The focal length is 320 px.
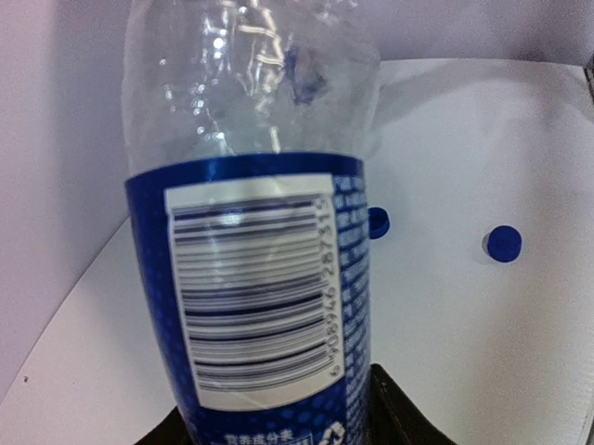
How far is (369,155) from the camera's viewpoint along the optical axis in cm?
37.4

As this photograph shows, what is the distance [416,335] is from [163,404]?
0.246 m

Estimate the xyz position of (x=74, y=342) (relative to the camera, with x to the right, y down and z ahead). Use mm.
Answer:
(-341, 194, 381)

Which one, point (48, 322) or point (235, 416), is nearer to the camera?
point (235, 416)

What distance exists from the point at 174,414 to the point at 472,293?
8.98 inches

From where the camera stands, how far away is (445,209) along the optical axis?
277mm

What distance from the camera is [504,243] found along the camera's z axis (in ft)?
0.725

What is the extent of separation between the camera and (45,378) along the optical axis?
35.4 cm

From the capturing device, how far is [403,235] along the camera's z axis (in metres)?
0.281

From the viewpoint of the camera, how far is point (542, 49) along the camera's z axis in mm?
364

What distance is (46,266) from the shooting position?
44.9 cm

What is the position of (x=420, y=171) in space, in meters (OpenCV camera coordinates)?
(0.136, -0.049, 0.321)

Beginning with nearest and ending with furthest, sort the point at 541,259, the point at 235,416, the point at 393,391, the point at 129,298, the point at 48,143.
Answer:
the point at 235,416 < the point at 393,391 < the point at 541,259 < the point at 129,298 < the point at 48,143

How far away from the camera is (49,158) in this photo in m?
0.429

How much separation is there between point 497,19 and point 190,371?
60.3cm

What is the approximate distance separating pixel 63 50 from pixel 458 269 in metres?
0.661

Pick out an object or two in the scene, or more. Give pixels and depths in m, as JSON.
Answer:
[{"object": "label", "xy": [261, 297], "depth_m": 0.049}]

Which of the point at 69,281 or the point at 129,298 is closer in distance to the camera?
the point at 129,298
